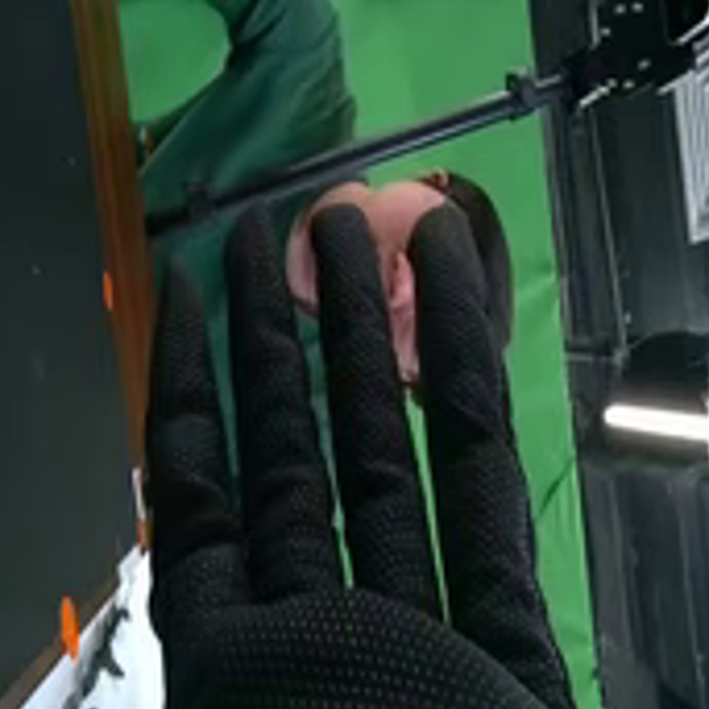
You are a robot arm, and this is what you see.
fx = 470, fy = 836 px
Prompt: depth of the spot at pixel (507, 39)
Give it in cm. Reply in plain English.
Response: 135 cm from the camera.

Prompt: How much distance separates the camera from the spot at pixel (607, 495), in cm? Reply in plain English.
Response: About 236 cm.

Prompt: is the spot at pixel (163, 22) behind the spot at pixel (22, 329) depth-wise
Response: yes

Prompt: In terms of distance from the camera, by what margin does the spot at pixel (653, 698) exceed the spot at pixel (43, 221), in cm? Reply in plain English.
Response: The gap is 190 cm.

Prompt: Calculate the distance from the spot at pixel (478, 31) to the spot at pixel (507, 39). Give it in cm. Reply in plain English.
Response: I'd say 9 cm.

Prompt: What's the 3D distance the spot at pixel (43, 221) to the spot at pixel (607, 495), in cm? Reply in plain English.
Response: About 260 cm, straight-line.

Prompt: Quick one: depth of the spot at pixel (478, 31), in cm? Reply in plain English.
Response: 134 cm, roughly.

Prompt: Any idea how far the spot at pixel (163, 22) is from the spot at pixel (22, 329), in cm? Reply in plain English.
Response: I'd say 112 cm.

